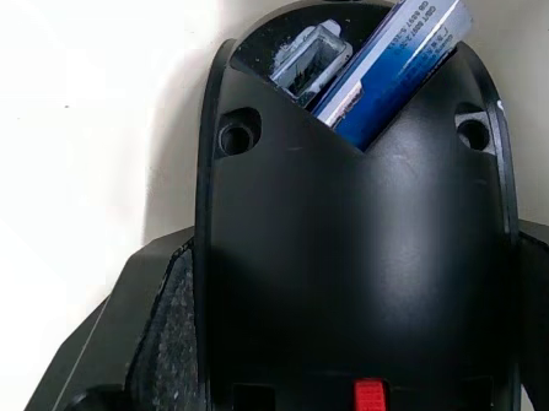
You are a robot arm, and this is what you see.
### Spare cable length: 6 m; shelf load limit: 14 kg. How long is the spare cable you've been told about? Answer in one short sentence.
The spare cable is 6 m long.

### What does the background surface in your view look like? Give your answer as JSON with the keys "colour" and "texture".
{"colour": "white", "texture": "smooth and plain"}

### What's the depth to point 92,338, in inches?
2.5 inches.

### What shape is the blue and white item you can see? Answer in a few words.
A long cylinder.

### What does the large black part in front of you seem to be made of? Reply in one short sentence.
It seems to be made of smooth black plastic.

### Has the battery at 397,58 got more than 2 inches of space between it and the camera? Return a boolean.
True

